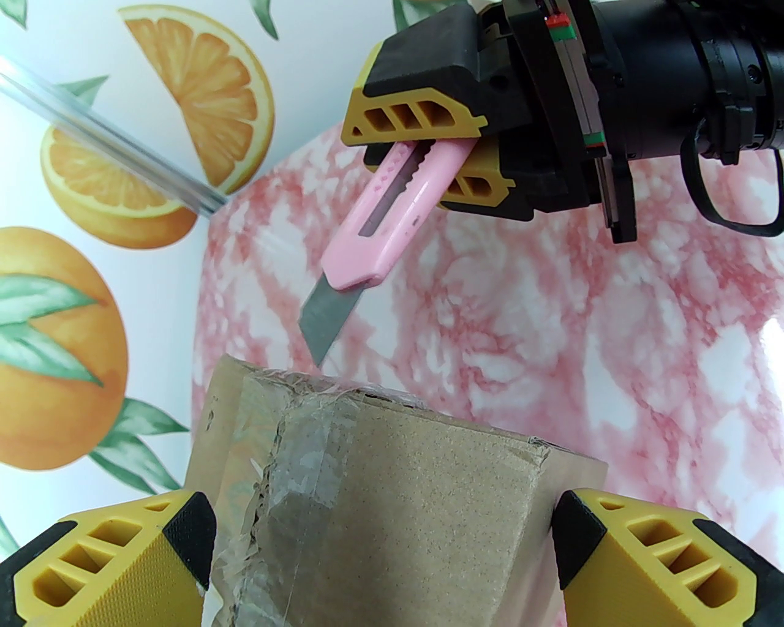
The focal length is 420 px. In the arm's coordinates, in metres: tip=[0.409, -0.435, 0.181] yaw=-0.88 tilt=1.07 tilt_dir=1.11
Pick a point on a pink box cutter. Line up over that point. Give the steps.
Pink box cutter: pixel (392, 208)
Going straight down, the gripper lands at: (532, 493)
Error right in the picture ≈ 0.014 m (measured parallel to the ground, though from here the point appears left of the landing spot)
Error up in the picture ≈ 0.081 m
Picture right, in the arm's axes = (cos(yaw), sin(yaw)) = (cos(-0.88), sin(-0.88)) = (0.637, -0.771)
Picture up, in the arm's axes = (-sin(yaw), cos(yaw)) = (0.771, 0.637)
Move = error right · picture right + error up · picture up = 0.014 · (0.637, -0.771) + 0.081 · (0.771, 0.637) = (0.071, 0.041) m
Target = tip + move = (0.409, -0.435) + (0.071, 0.041) = (0.480, -0.394) m
Length of the move = √(0.071² + 0.041²) = 0.082 m
Lined up to begin with (within 0.02 m)? 0.082 ≥ 0.02, so no
